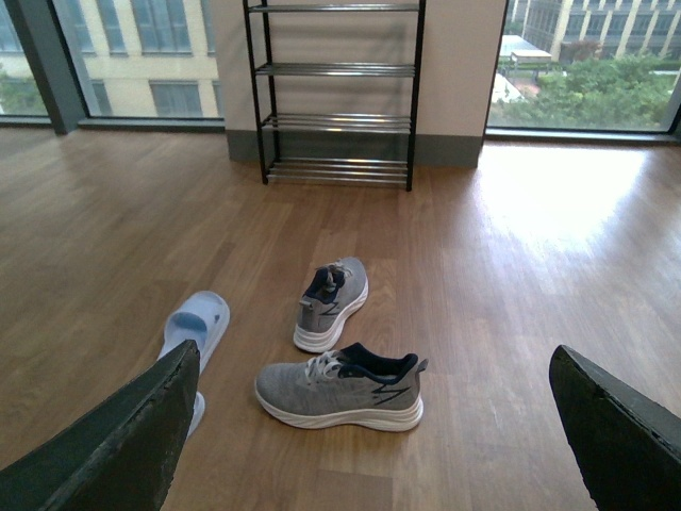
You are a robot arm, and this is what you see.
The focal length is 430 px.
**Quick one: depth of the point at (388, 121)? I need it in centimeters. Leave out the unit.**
147.3

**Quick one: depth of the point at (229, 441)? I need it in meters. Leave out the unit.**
0.642

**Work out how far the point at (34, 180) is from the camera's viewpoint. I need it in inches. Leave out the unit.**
59.0

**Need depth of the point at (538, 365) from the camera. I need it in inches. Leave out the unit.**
29.1

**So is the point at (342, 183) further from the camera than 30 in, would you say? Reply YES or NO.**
YES

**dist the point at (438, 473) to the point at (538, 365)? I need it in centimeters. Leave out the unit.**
28.3

